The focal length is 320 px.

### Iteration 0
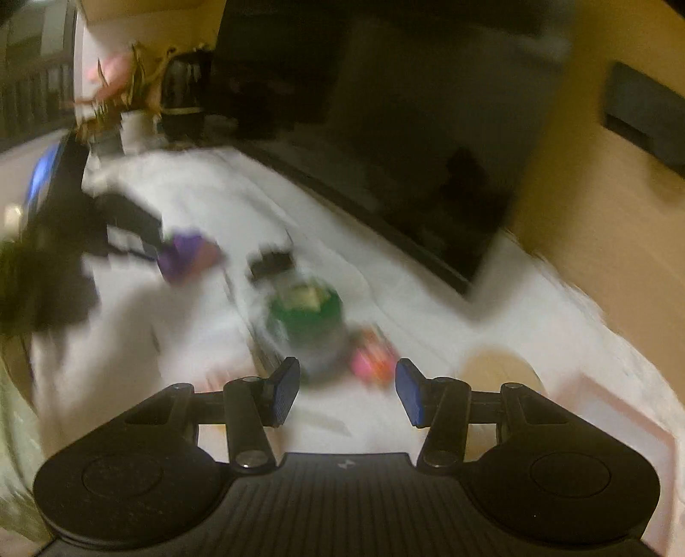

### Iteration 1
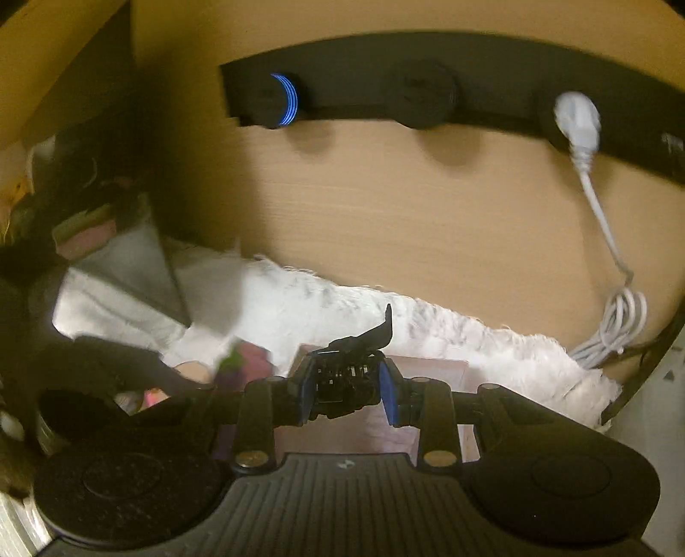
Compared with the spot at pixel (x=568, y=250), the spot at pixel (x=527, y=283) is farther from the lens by 4 centimetres.
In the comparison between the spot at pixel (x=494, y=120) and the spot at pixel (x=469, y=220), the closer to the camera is the spot at pixel (x=494, y=120).
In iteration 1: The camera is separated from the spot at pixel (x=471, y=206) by 28 centimetres.
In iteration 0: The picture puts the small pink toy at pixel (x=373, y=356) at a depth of 30 centimetres.
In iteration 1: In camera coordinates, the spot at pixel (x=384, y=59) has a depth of 22 centimetres.
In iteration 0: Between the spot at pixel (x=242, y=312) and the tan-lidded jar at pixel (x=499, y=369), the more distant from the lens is the spot at pixel (x=242, y=312).
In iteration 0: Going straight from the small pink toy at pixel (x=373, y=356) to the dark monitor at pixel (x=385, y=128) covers 23 centimetres.
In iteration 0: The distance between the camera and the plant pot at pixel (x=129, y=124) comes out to 70 centimetres.
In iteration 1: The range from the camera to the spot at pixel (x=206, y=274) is 45 centimetres.
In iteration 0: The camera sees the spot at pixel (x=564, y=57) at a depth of 16 centimetres.
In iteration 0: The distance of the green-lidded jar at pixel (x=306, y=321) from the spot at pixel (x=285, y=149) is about 31 centimetres.
